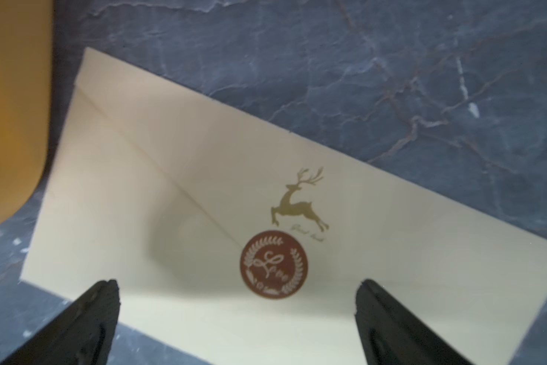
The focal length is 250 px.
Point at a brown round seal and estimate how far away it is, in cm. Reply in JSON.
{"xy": [274, 261], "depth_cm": 11.3}
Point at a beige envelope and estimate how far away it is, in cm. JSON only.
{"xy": [175, 175], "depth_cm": 11.3}
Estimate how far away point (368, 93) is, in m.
0.104
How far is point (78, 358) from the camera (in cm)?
7.7
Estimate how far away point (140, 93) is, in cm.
11.1
